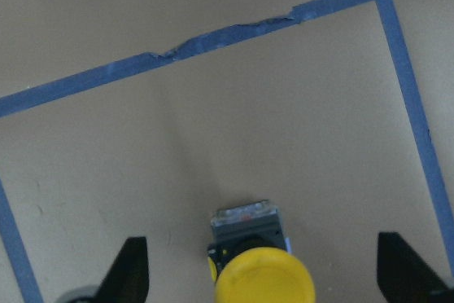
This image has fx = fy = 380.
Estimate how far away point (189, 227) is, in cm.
21.4
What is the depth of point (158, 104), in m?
0.210
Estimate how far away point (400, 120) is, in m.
0.217
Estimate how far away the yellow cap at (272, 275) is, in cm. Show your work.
Real span ≈ 3.9 cm
Edge pixels: (220, 275), (309, 275)
Apparent span = 309 − 220 = 89 px
Depth = focal length × real span / apparent span = 380 × 3.9 / 89 = 16.7 cm
